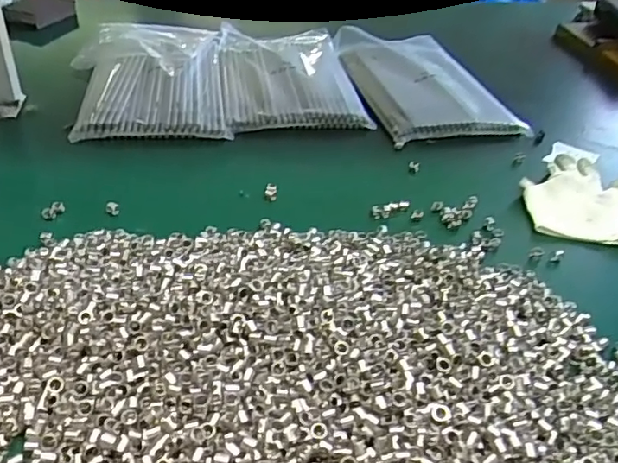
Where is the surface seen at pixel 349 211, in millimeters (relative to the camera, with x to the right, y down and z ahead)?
(42, -21, 595)

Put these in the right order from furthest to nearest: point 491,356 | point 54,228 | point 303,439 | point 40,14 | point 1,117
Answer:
1. point 40,14
2. point 1,117
3. point 54,228
4. point 491,356
5. point 303,439

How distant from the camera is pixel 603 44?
1.006 m

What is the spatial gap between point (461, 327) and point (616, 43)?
2.601ft

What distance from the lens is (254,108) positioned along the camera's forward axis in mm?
746

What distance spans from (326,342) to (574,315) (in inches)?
8.41

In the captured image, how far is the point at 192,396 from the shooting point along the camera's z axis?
37.2 cm

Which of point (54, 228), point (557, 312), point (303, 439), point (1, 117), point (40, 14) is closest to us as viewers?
point (303, 439)

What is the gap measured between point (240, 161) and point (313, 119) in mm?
129

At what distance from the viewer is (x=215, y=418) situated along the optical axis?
368 mm

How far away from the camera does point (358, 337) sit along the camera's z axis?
42.3cm

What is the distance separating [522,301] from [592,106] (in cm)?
61.3

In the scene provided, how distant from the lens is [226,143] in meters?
0.690

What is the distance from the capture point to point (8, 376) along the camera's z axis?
1.267 ft

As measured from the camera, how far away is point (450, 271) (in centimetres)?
49.8

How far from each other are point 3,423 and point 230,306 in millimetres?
164

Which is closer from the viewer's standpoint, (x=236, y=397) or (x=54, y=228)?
(x=236, y=397)

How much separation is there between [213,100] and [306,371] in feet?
1.519

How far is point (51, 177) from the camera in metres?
0.618

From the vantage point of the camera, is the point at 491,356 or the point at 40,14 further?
the point at 40,14

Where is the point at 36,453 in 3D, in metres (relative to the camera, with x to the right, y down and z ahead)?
(-0.166, 0.136, 0.351)

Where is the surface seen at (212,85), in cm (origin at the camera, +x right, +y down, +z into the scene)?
(-13.2, -20.0, 78.7)

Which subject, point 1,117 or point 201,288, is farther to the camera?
point 1,117
